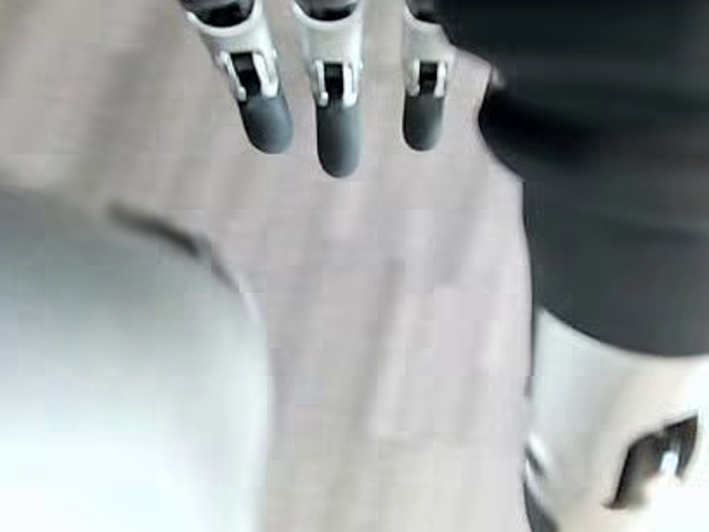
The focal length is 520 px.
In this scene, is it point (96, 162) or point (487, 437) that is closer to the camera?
point (96, 162)

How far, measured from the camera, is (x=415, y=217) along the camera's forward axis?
73.8cm

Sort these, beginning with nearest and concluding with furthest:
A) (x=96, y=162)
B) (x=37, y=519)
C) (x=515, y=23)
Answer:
(x=515, y=23) → (x=37, y=519) → (x=96, y=162)

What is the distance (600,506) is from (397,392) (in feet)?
2.15

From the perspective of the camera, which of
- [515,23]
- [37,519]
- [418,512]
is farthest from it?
[418,512]

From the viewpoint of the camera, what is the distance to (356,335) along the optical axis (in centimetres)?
69.5

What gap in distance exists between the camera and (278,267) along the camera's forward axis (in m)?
0.65

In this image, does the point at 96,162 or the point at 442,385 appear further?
the point at 442,385

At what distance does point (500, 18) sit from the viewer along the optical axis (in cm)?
5.8

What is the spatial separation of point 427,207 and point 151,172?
365 millimetres

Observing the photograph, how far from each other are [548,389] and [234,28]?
11.7 cm

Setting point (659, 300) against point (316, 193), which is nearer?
point (659, 300)

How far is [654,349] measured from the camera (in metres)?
0.06

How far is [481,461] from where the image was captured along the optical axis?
787 mm

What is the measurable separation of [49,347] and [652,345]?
0.17m

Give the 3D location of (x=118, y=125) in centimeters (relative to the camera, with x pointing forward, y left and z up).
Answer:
(56.9, 24.8, 15.0)

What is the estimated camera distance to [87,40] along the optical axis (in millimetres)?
560

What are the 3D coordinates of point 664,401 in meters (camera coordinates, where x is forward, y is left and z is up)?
(0.068, -0.041, -0.018)

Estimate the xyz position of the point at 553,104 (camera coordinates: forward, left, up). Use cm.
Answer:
(5.9, -2.3, 1.9)

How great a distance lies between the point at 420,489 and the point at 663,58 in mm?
768

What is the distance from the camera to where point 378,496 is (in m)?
0.71

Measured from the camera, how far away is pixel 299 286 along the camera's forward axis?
2.163 feet

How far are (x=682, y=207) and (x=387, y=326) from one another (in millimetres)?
669
